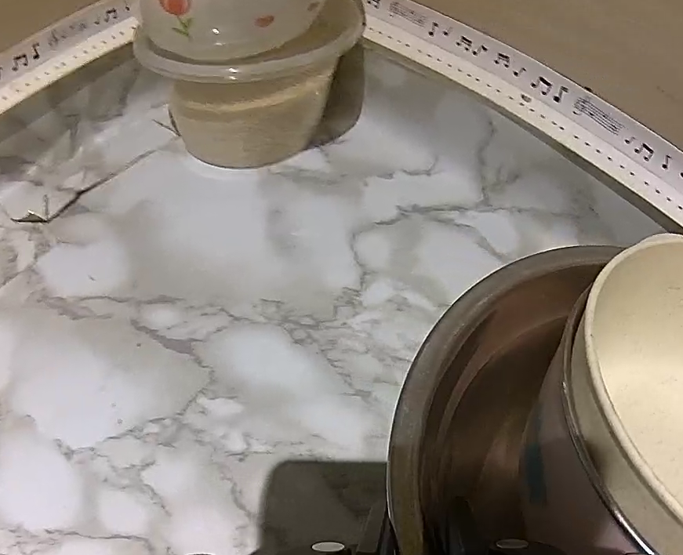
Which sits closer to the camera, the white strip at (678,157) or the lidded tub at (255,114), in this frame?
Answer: white strip
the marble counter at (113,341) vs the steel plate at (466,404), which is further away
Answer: marble counter
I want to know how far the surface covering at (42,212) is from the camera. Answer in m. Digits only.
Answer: 0.277
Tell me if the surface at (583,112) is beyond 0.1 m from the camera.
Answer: Yes.
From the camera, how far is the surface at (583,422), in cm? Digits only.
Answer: 11.6
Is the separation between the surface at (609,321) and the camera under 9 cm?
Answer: No.
